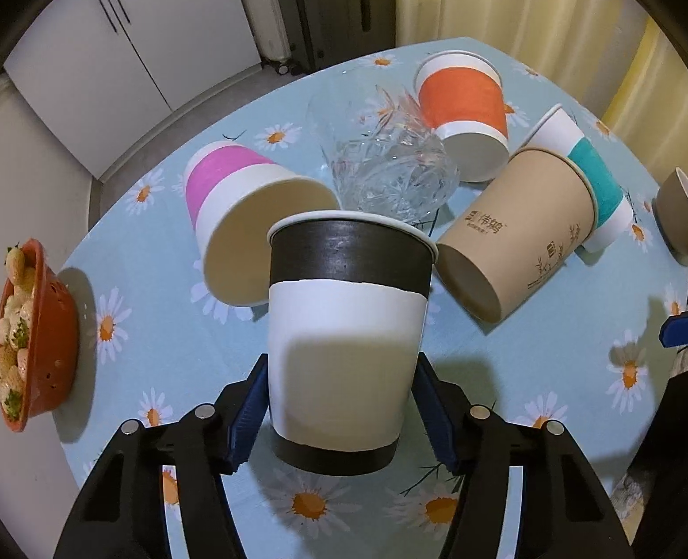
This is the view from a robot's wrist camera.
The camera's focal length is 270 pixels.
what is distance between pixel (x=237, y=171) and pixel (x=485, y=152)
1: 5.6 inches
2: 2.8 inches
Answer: 1
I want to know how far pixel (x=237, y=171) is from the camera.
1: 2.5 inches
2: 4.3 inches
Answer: 2
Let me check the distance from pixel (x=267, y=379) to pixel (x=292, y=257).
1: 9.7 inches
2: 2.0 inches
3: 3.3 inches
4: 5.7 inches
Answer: 2
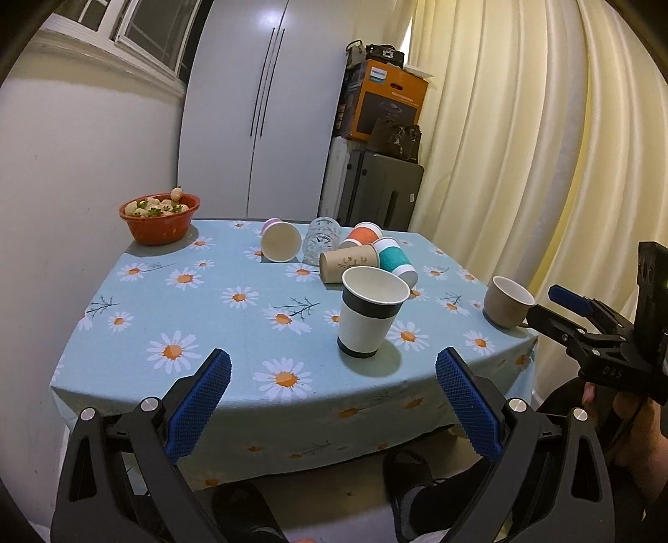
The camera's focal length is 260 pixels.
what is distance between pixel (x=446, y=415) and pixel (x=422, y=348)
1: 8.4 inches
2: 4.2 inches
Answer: 1
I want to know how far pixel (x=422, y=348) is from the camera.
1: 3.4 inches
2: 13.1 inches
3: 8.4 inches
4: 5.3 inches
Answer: 2
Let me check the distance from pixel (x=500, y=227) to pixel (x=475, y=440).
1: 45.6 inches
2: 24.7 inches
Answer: 1
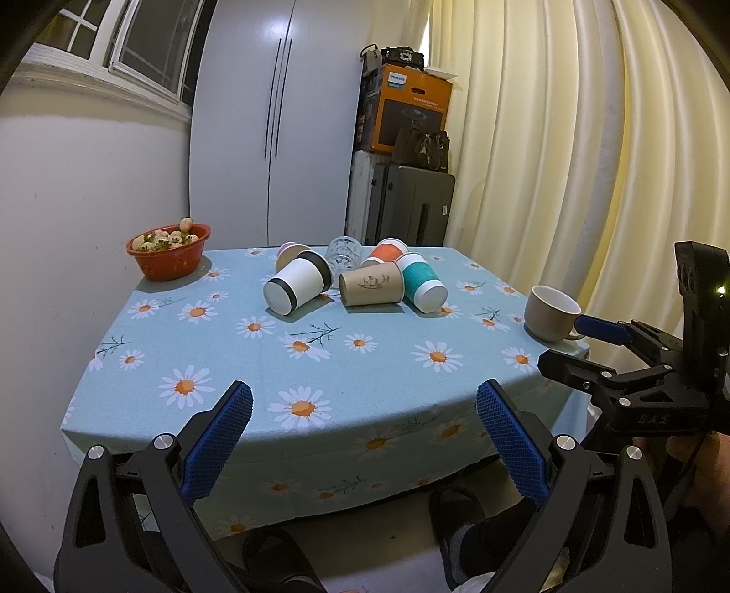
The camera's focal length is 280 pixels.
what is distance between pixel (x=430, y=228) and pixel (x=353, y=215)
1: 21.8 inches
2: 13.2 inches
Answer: 1
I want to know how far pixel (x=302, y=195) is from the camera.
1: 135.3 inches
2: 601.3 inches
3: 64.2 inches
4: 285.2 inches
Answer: 3
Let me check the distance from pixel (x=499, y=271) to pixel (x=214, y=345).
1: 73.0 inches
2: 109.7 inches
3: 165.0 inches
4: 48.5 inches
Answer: 4
